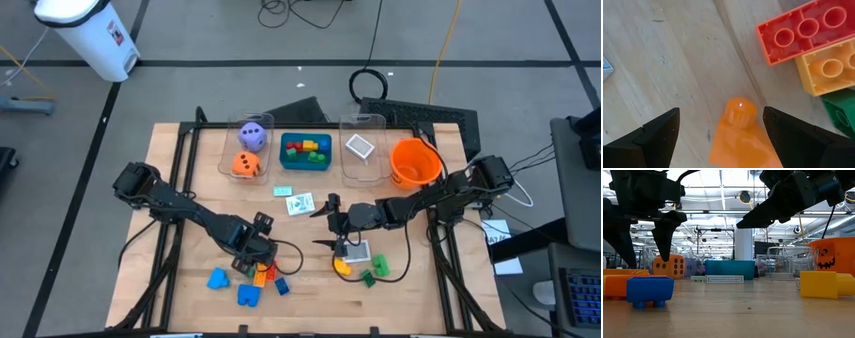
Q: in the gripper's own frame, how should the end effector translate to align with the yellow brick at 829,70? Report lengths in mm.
76 mm to the right, 30 mm up
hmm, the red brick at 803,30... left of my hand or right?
right
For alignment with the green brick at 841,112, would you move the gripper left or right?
right
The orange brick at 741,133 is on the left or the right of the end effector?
right
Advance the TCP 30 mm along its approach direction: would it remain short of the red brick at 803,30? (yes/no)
no
